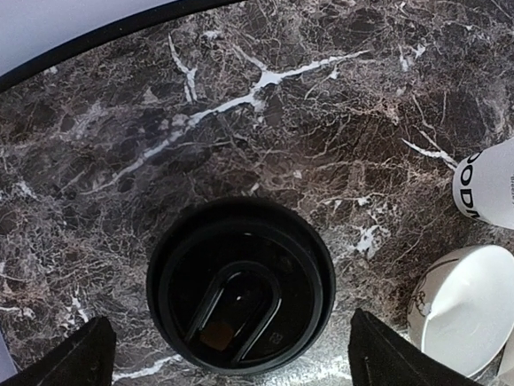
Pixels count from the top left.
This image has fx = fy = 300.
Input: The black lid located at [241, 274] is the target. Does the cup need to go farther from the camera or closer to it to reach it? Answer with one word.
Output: closer
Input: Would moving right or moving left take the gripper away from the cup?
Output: left
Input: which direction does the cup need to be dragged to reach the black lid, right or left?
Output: left
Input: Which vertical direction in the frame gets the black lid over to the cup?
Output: up
